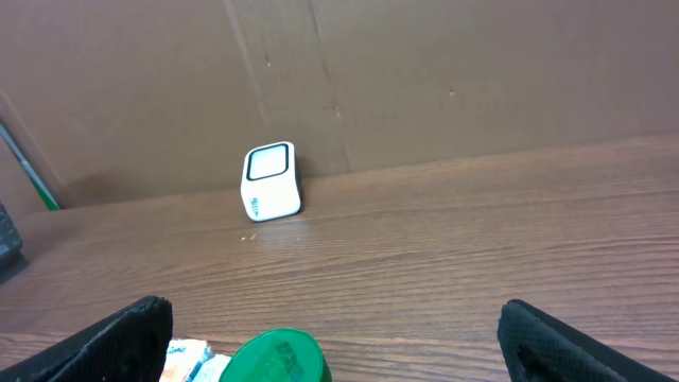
1. How much does the wrist need to advance for the fingertips to be even with the green-lidded jar at (279,357), in centimetres? A rough figure will do. Format: JSON
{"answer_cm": 7}
2. For alignment with the green-lidded jar at (279,357), would you move the gripper left or right? Format: JSON
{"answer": "left"}
3. Estimate the vertical offset, in the end effector's frame, from the end-effector axis to the green-lidded jar at (279,357). Give it in centimetres. A rough figure will do. Format: JSON Use signs: + is down.
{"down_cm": 10}
